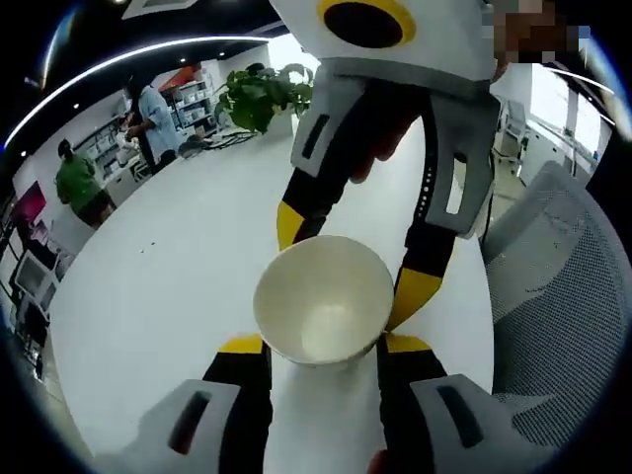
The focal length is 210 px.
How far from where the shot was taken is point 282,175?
467 mm

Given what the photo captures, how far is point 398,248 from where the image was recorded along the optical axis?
0.889ft

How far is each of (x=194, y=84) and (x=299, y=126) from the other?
6432 millimetres

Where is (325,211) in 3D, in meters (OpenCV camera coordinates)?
(0.002, -0.015, 0.123)

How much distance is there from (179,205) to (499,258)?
2.294 ft

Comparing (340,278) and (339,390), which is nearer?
(340,278)

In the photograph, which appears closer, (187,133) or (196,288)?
(196,288)

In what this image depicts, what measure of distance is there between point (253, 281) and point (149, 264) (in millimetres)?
251

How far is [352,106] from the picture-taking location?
8.4 centimetres

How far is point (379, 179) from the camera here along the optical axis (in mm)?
407

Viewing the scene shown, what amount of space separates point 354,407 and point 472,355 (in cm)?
13.4

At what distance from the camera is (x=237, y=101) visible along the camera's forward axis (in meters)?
0.536

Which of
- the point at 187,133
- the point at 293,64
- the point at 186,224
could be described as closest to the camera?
the point at 186,224

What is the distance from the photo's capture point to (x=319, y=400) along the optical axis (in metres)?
0.149

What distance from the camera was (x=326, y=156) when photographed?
0.099 meters

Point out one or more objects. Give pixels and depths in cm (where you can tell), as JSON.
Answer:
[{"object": "grey mesh chair", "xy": [553, 296]}, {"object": "white round table", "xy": [178, 247], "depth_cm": 32.7}, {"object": "potted plant", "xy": [262, 99], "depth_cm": 53.6}]

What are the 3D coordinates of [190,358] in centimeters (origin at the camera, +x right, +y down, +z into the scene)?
(-15.6, 14.5, 18.0)

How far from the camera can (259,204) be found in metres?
0.387
